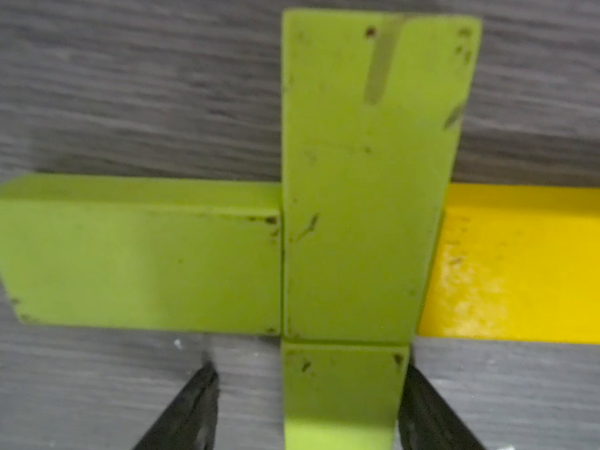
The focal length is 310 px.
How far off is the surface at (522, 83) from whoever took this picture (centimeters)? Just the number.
6.0
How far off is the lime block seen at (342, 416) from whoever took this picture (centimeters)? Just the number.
7.8
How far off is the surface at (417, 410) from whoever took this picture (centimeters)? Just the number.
8.3
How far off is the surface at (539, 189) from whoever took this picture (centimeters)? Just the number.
6.5
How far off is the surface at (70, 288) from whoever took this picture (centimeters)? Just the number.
6.6
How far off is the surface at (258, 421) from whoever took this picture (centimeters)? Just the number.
10.5
